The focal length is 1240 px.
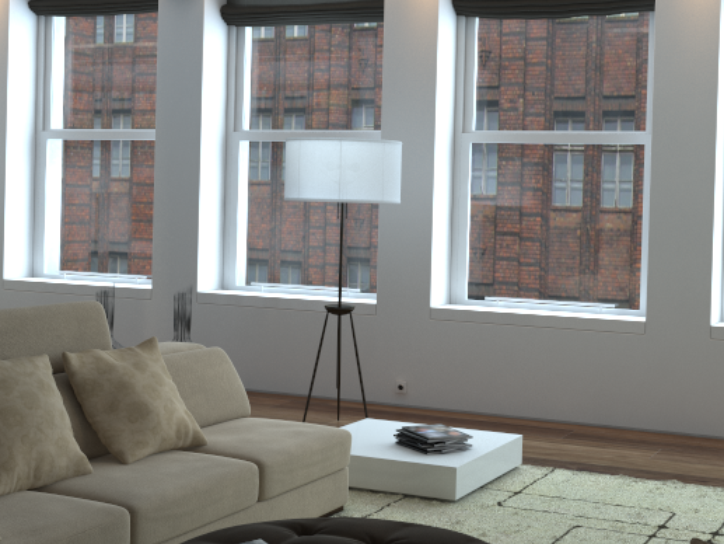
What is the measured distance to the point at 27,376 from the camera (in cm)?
438

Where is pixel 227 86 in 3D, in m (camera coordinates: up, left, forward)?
(1.38, 0.99, 9.23)

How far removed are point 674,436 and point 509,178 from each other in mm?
2028

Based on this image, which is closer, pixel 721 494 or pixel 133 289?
pixel 721 494

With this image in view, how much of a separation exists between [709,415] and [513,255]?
169 centimetres

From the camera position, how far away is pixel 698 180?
7.38 metres

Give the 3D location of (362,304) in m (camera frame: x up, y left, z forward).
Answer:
(-0.22, 0.00, 8.44)

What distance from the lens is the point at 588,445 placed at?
7.14 meters

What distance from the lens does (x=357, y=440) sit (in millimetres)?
6194

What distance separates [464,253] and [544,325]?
2.88 ft

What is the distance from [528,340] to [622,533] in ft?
9.23

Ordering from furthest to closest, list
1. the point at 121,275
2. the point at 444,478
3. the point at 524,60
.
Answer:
1. the point at 121,275
2. the point at 524,60
3. the point at 444,478

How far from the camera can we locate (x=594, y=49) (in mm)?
8009

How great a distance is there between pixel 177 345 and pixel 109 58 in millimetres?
4671

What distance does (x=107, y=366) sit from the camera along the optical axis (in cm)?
482

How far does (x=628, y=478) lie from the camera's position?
6181mm

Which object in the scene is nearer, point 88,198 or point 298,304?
point 298,304

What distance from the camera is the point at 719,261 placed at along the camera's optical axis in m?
7.54

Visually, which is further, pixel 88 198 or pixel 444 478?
pixel 88 198

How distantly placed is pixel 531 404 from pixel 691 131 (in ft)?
6.54

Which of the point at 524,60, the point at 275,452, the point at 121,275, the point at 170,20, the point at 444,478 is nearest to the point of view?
the point at 275,452

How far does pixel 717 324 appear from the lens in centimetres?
746

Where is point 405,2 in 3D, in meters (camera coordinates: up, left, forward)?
(1.79, -0.29, 8.19)
